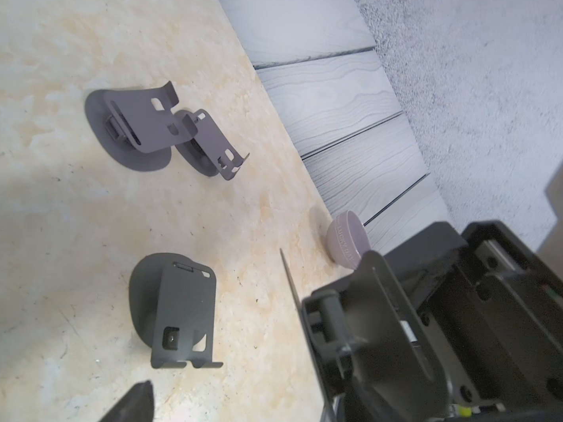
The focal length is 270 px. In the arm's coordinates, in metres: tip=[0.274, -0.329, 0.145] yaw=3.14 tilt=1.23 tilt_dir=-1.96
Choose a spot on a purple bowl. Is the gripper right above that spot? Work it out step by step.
Purple bowl: pixel (347, 244)
Where the gripper would land: (95, 407)
Offset right in the image: about 0.349 m
Offset up in the image: about 0.251 m
Image right, in the arm's axes = (cos(yaw), sin(yaw)) = (cos(3.14), sin(3.14)) = (-1.000, 0.002)
Image up, in the arm's axes = (-sin(yaw), cos(yaw)) = (-0.002, -1.000)
Move = offset right * image right + offset up * image up = 0.349 * (-1.000, 0.002) + 0.251 * (-0.002, -1.000) = (-0.350, -0.250) m
Target = tip + move = (0.274, -0.329) + (-0.350, -0.250) = (-0.076, -0.579) m
Distance to move = sqrt((-0.350)^2 + (-0.250)^2) = 0.430 m
Lined up (within 0.02 m)? 0.430 >= 0.02, so no
